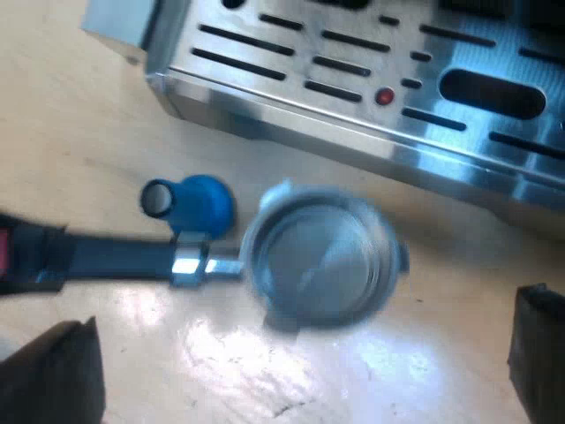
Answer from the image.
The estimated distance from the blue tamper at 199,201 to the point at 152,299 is 0.094 m.
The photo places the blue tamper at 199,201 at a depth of 0.356 m.
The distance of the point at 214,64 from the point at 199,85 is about 0.016 m.
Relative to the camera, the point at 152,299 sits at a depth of 0.402 m.
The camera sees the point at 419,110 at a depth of 0.303 m.
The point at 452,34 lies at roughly 0.300 m from the camera.
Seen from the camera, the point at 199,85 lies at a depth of 0.341 m.
